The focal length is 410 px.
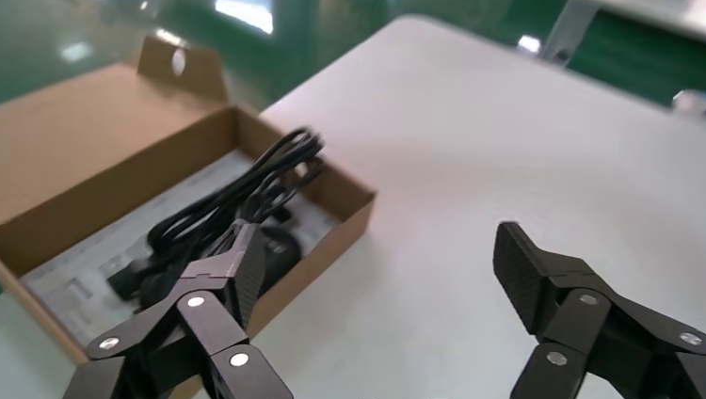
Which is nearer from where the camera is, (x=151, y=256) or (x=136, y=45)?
(x=151, y=256)

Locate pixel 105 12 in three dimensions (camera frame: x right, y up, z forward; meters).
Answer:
(-1.336, 1.010, 2.222)

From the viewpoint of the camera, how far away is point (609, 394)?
0.30 meters

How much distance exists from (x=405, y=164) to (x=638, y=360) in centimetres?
37.6

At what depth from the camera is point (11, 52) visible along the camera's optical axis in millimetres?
1873

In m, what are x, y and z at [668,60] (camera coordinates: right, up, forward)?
(1.878, 0.825, 2.458)

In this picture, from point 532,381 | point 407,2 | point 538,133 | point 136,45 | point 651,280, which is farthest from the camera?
point 407,2

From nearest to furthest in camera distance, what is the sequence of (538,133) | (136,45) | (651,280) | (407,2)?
(651,280), (538,133), (136,45), (407,2)

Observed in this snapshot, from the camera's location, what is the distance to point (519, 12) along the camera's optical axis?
110.00 inches

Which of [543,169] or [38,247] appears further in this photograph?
[543,169]

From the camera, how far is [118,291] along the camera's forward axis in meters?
0.30

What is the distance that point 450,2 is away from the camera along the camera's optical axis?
2825 mm

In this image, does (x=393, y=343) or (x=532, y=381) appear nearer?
(x=532, y=381)

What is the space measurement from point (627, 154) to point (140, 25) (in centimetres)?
236.7

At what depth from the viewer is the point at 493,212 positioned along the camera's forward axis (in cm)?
42.8

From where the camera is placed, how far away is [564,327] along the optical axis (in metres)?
0.10

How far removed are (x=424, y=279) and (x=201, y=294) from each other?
0.27m

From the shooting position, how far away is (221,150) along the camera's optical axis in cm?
42.4

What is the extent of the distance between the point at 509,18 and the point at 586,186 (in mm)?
2627

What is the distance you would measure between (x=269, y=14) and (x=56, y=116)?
224.5 centimetres

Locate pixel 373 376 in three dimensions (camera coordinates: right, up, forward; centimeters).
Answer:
(1.5, -13.0, 29.4)

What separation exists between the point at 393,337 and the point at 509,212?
0.20 m

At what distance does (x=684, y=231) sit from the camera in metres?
0.44
